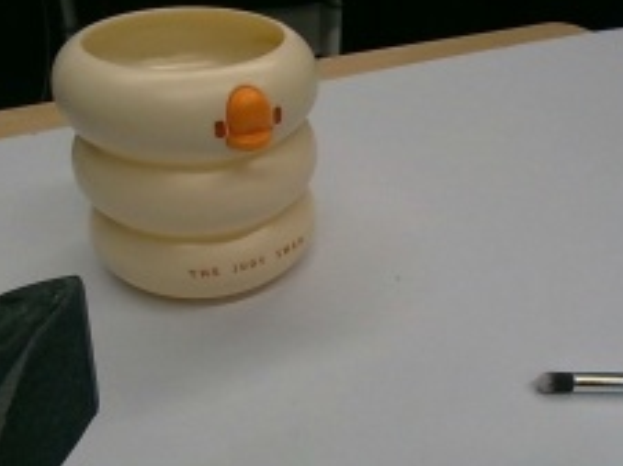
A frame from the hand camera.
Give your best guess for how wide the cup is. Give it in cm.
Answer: Roughly 9.6 cm.
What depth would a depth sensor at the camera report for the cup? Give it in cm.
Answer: Roughly 20.8 cm.
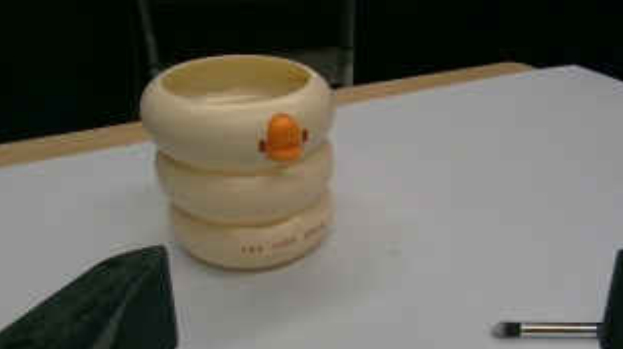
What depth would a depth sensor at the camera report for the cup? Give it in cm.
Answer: Roughly 21.0 cm.
